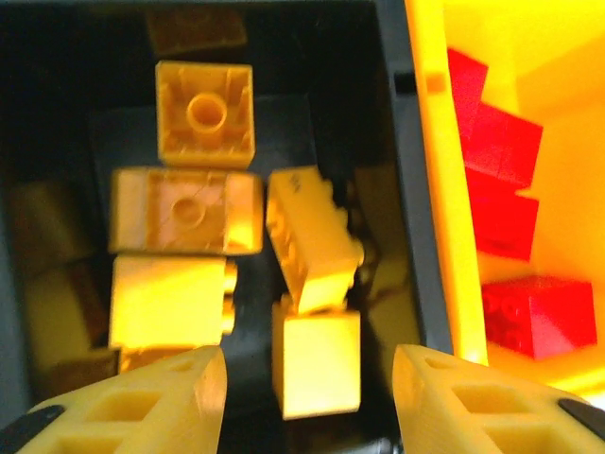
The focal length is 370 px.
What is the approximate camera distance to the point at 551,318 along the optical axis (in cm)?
17.4

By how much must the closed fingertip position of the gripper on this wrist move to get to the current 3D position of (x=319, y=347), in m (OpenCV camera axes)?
(0.005, 0.013, 0.052)

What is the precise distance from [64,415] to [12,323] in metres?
0.04

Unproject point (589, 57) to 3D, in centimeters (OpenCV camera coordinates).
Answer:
(12.9, -7.6, 16.6)

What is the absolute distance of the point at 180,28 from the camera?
109mm

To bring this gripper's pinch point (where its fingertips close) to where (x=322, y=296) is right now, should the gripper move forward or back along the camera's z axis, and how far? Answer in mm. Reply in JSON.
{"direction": "forward", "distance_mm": 51}

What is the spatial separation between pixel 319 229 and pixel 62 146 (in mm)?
96

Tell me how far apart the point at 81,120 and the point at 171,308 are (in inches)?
3.36

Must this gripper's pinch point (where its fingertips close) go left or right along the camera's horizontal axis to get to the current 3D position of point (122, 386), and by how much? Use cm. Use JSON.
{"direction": "left", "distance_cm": 3.7}

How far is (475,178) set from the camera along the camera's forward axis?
0.17m

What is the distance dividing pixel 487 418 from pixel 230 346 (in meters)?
0.13

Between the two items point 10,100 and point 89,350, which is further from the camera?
point 89,350

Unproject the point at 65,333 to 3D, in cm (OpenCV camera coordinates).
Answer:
(-6.8, 3.1, 10.6)

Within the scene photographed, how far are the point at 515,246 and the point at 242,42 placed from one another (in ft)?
0.50

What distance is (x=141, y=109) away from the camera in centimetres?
15.9

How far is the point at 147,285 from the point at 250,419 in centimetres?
7.9

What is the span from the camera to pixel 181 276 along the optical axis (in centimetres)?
13.4

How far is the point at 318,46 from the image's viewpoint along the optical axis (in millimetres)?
129

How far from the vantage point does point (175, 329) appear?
5.27 inches

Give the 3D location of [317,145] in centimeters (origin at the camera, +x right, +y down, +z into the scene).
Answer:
(0.7, -3.8, 17.3)

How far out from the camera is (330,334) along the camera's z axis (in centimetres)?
14.7

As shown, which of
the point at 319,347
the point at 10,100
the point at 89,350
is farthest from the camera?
the point at 319,347

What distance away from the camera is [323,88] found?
0.15 meters

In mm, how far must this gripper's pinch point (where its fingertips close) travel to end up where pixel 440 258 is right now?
49

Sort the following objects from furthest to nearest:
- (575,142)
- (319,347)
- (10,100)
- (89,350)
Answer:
(575,142) → (319,347) → (89,350) → (10,100)

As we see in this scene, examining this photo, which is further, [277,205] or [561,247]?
[561,247]

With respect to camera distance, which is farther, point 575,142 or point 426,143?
point 575,142
